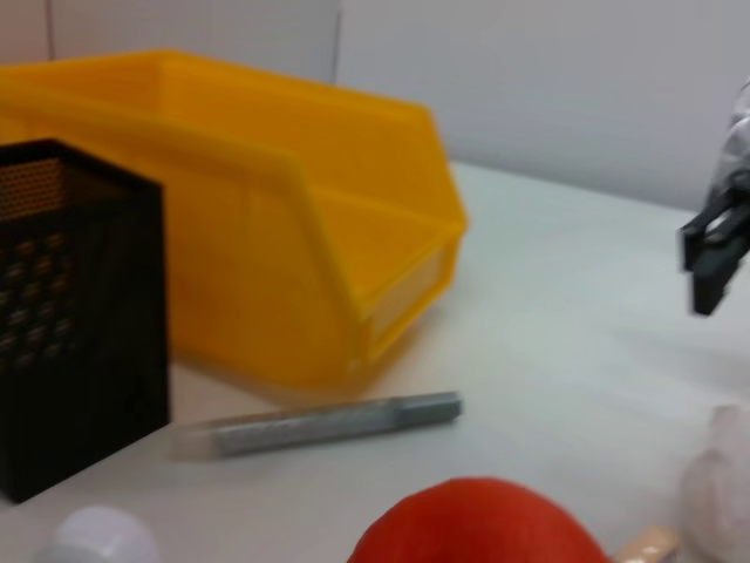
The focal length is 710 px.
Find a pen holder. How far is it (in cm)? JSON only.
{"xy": [82, 239], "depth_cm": 24.3}
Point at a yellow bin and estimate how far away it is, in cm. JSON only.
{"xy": [316, 219], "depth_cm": 28.7}
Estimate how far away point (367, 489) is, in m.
0.287
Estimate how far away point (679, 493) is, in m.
0.308
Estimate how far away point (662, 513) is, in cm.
29.6
